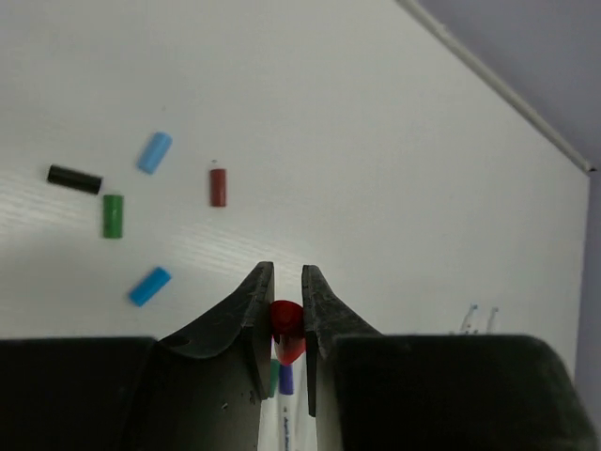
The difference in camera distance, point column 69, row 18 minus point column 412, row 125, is -197 mm.
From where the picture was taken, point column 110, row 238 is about 252 mm away.
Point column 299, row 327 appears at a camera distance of 124 mm.
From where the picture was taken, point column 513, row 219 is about 571 mm away.
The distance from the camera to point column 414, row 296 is 435 mm.
